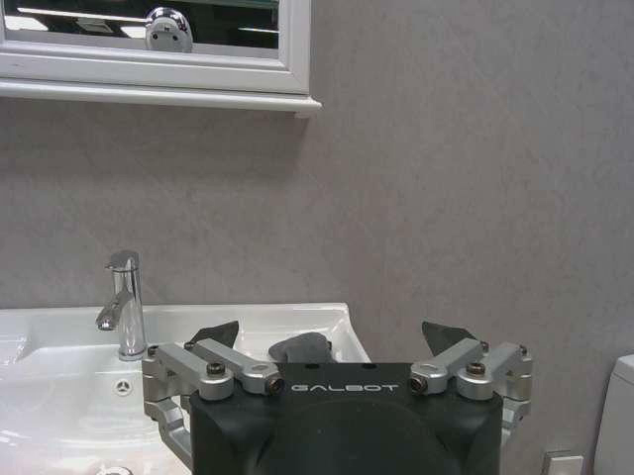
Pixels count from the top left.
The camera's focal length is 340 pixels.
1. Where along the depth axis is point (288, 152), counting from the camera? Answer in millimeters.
644 millimetres.
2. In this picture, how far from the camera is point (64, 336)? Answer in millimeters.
609 millimetres.
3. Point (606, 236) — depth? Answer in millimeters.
772 millimetres.
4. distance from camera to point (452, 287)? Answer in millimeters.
749 millimetres.
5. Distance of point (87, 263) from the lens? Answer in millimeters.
621 millimetres.
